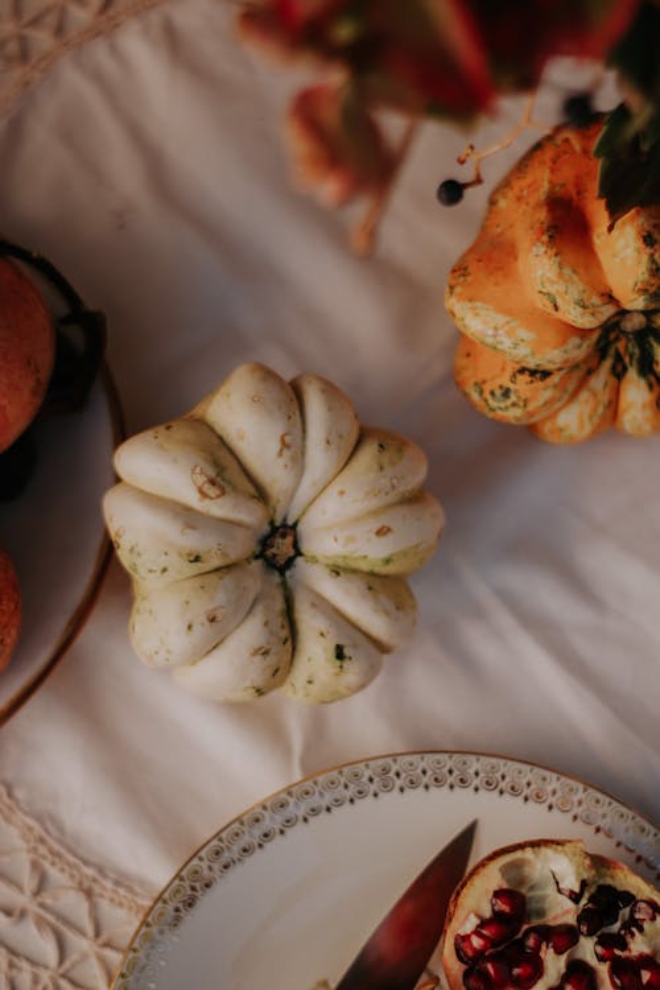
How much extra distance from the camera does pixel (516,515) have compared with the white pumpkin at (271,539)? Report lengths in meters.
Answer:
0.083 m.
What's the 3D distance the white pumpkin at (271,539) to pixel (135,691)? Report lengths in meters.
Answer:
0.102 m.
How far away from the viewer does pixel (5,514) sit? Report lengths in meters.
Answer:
0.581 m.
